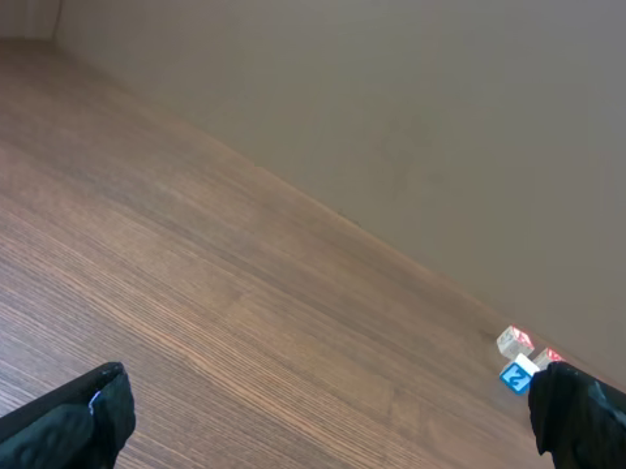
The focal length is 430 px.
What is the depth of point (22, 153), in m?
0.395
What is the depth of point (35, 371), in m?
0.243
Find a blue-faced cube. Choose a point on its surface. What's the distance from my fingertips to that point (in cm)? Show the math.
Where the fingertips would meet: at (334, 384), depth ≈ 9.5 cm
Blue-faced cube: at (518, 371), depth ≈ 48.3 cm
Ahead = object depth - fingertip depth = 48.3 - 9.5 = 38.8 cm
Right of the fingertips ≈ 20.6 cm
Down from the fingertips ≈ 12.3 cm
Total distance = sqrt(ahead^2 + right^2 + down^2) = sqrt(38.8^2 + 20.6^2 + 12.3^2) = 45.6 cm
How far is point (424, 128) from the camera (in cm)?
57.3
